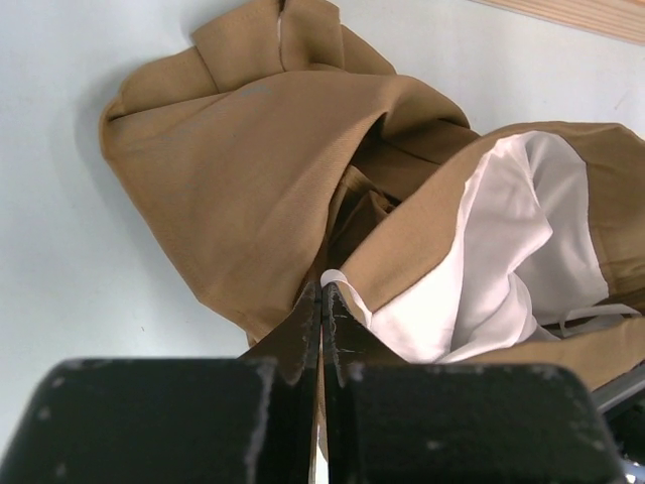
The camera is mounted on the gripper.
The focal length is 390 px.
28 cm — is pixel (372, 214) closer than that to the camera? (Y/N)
Y

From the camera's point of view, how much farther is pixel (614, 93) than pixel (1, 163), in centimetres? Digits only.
22.9

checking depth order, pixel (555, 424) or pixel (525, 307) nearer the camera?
pixel (555, 424)

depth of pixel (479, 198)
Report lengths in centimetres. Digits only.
22.5

